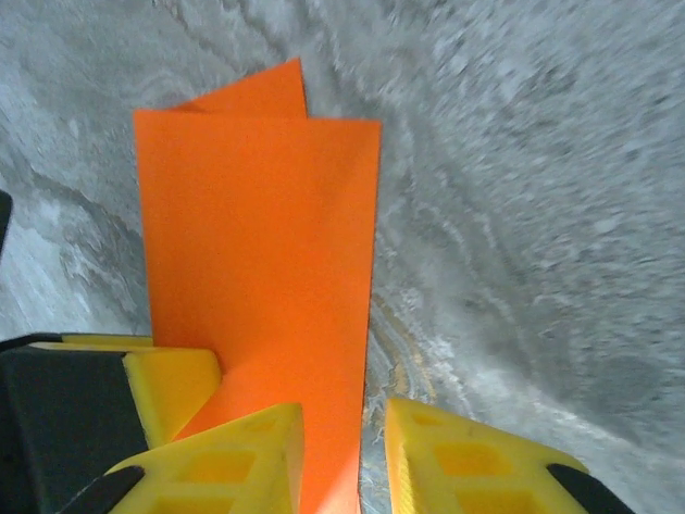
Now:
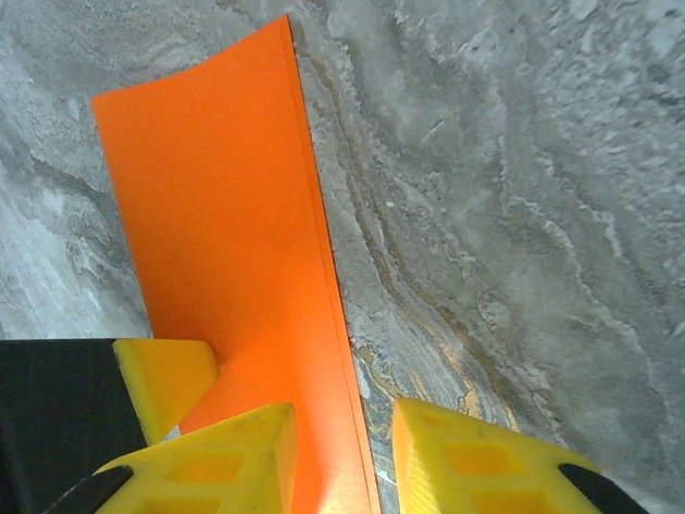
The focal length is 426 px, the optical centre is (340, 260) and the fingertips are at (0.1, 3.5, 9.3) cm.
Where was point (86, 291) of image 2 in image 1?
[77, 296]
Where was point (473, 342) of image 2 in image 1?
[398, 322]
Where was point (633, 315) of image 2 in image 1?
[505, 293]
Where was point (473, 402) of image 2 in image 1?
[401, 373]
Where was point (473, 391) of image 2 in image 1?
[400, 364]
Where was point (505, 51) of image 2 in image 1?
[410, 93]
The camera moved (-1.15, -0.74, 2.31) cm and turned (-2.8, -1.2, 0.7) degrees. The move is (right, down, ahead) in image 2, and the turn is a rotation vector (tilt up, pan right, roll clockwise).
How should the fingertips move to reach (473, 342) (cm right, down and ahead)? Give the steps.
Match in image 1: (398, 322)
Lens distortion: small
Without the rotation = (398, 322) rotated by (2.8, 1.2, -0.7) degrees = (407, 300)
Parallax in x = 407 - 473 = -66 px
Pixels from centre = 407 - 340 = 67 px
Depth = (focal length * move right - pixels from centre * move ahead) / parallax = (426 * (-1.15) - 67 * 2.31) / (-66) = (-489.9 - 154.77) / (-66) = -644.67 / (-66) = 9.8 cm
Right of the camera = (x - centre x) * depth / focal length = (473 - 340) * 9.8 / 426 = 3.1 cm
Down from the camera = (y - centre y) * depth / focal length = (342 - 260) * 9.8 / 426 = 1.9 cm
From the fingertips = (right, down, depth) - fingertips = (3.1, 1.9, 9.8) - (0.1, 3.5, 9.3) = (3.0, -1.6, 0.5) cm
Between the fingers? maybe
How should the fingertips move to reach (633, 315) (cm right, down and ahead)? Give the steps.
Match in image 1: (505, 293)
Lens distortion: small
Without the rotation = (505, 293) rotated by (2.8, 1.2, -0.7) degrees = (515, 270)
Parallax in x = 515 - 633 = -118 px
Pixels from centre = 515 - 340 = 175 px
Depth = (focal length * move right - pixels from centre * move ahead) / parallax = (426 * (-1.15) - 175 * 2.31) / (-118) = (-489.9 - 404.25) / (-118) = -894.15 / (-118) = 7.6 cm
Right of the camera = (x - centre x) * depth / focal length = (633 - 340) * 7.6 / 426 = 5.2 cm
Down from the camera = (y - centre y) * depth / focal length = (315 - 260) * 7.6 / 426 = 1.0 cm
From the fingertips = (right, down, depth) - fingertips = (5.2, 1.0, 7.6) - (0.1, 3.5, 9.3) = (5.1, -2.5, -1.7) cm
Between the fingers? no
